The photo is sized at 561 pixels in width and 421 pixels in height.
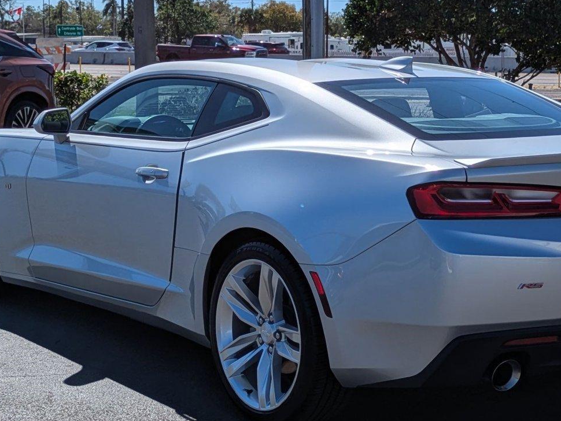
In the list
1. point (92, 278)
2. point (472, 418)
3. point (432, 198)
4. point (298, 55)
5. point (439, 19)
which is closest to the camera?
point (432, 198)

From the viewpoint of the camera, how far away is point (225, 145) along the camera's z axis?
4629 millimetres

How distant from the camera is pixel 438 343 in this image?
3693 mm

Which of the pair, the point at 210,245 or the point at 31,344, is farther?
the point at 31,344

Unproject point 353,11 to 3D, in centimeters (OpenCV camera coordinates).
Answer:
(124, -340, 1738)

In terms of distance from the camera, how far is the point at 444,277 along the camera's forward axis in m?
3.62

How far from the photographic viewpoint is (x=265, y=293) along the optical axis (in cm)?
432

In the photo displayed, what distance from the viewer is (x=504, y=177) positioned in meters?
3.72

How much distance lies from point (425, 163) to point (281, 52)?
215ft

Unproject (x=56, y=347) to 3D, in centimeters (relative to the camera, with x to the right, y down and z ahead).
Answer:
(-118, 73, 553)

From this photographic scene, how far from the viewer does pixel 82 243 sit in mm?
5391

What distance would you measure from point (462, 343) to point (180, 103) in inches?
82.5

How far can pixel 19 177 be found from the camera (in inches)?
231

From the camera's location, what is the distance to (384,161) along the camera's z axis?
154 inches

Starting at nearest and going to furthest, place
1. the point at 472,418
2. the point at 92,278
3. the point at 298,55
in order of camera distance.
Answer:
the point at 472,418, the point at 92,278, the point at 298,55

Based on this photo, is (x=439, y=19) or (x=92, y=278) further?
(x=439, y=19)

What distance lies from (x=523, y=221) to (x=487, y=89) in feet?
4.81

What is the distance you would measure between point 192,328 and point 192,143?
0.85 metres

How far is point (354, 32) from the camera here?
693 inches

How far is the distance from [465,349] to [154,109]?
2.33 metres

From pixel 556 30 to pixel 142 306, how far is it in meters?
12.3

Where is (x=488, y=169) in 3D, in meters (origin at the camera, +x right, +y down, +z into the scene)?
(0.77, -0.15, 3.73)

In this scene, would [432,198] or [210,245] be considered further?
[210,245]
